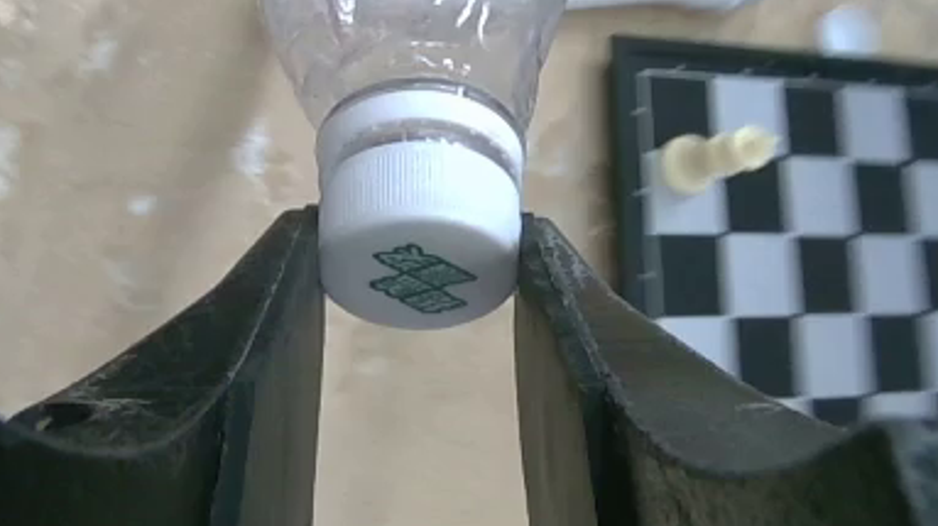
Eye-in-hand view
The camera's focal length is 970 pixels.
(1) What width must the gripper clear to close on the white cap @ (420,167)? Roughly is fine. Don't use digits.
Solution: three centimetres
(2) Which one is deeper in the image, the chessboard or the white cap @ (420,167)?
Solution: the chessboard
